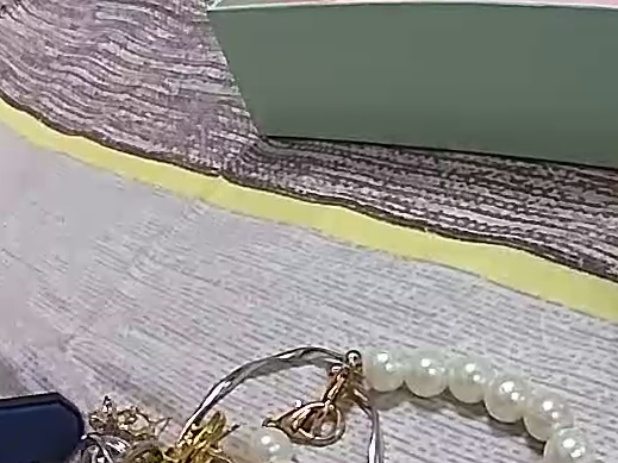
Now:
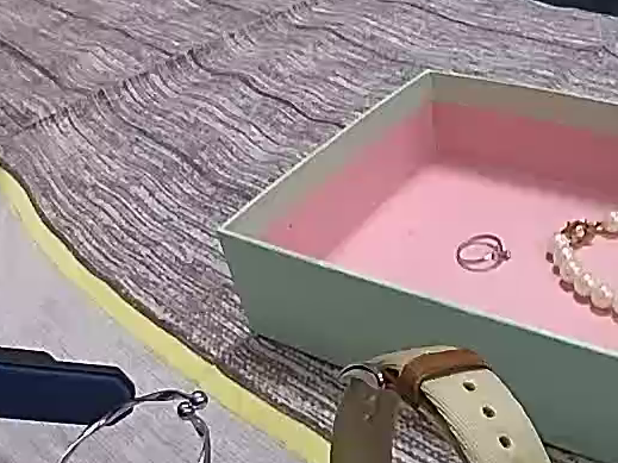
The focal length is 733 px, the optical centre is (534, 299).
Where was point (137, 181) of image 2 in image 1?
[105, 39]
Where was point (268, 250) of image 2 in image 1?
[271, 9]
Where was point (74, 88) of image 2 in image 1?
out of view
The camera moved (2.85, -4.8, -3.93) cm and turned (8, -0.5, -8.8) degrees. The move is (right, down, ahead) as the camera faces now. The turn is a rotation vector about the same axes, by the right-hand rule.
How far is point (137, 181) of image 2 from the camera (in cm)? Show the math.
In image 1: (105, 39)
Lens distortion: too large to triangulate
Depth: about 33.9 cm
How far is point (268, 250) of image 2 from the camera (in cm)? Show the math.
In image 1: (271, 9)
Lens distortion: too large to triangulate
Depth: about 23.1 cm
